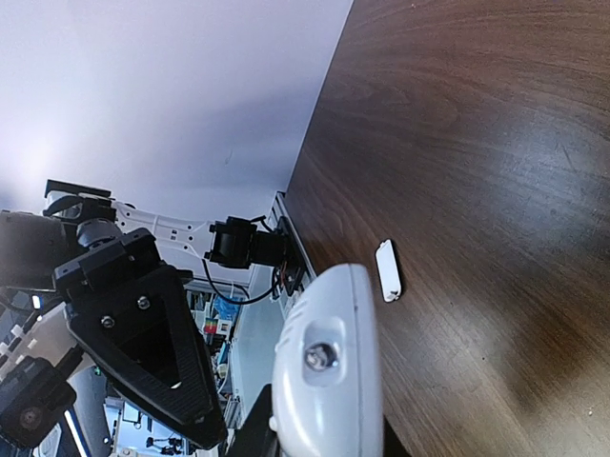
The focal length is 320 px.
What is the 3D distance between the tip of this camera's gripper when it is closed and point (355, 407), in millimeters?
56

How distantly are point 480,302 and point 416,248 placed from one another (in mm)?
90

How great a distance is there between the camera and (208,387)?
0.380ft

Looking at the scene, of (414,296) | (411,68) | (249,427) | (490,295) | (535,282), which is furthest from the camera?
(411,68)

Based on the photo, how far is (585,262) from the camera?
0.437ft

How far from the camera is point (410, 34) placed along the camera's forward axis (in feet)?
1.130

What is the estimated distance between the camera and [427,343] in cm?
24.2

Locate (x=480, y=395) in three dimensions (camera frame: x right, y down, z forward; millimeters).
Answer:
(117, 115, 178)

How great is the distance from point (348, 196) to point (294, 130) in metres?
0.341

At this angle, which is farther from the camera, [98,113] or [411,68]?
[98,113]

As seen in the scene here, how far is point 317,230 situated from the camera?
510 mm

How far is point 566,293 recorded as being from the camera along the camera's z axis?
141 millimetres

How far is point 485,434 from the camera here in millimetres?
163

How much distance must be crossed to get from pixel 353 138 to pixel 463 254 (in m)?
0.273

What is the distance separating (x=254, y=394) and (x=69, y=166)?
0.694 meters

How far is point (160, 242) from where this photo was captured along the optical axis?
49.6cm

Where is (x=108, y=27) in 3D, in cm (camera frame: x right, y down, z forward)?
(-43.2, -42.8, 50.7)

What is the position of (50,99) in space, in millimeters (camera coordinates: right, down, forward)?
(-599, -294, 538)

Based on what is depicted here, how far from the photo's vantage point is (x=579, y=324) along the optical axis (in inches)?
5.08

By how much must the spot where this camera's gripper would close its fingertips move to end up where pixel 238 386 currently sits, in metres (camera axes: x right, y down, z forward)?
(-0.198, 0.386, 0.713)

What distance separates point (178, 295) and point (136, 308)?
22 mm

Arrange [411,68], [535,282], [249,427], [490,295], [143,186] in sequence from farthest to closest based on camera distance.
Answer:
[143,186], [411,68], [490,295], [535,282], [249,427]

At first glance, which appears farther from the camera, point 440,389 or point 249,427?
point 440,389

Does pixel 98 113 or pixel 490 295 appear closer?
pixel 490 295

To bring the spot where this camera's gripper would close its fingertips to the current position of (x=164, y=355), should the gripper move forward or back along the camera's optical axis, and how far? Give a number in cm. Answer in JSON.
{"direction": "forward", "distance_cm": 7.3}

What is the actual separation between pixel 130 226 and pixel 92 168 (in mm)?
317

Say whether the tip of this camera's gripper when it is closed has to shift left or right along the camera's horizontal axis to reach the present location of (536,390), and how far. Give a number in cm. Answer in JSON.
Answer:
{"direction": "right", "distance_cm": 13.3}
